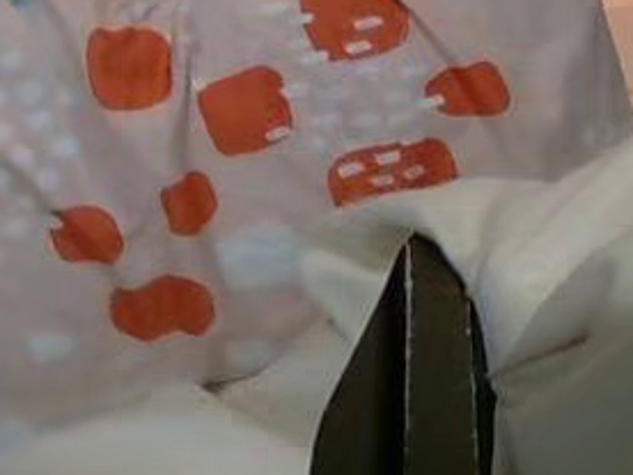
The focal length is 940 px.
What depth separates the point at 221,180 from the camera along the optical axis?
61.5 cm

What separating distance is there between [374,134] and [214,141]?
0.102 meters

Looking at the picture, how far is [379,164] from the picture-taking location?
2.021 feet

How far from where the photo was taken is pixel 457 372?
8.5 cm

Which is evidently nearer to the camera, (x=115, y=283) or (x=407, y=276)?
(x=407, y=276)

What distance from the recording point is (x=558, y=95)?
0.627 m

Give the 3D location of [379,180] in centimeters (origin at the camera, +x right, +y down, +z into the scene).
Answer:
(4.2, -3.8, 61.9)

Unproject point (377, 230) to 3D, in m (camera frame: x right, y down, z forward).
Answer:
(0.007, -0.001, 0.111)

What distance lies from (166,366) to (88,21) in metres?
0.234

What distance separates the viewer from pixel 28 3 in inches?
23.93

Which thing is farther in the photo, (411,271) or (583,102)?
(583,102)

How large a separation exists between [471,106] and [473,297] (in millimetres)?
531

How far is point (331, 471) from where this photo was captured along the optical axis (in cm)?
8.2

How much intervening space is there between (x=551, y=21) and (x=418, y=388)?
0.583 m

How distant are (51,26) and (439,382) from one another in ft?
1.863

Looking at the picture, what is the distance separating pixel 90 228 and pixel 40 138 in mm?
64

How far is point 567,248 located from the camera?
0.312 feet

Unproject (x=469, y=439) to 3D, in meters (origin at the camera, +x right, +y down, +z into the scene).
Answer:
(0.012, 0.016, 0.078)

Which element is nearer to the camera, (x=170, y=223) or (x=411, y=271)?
(x=411, y=271)

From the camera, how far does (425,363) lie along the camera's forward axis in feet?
0.281

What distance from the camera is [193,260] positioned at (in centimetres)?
63.4
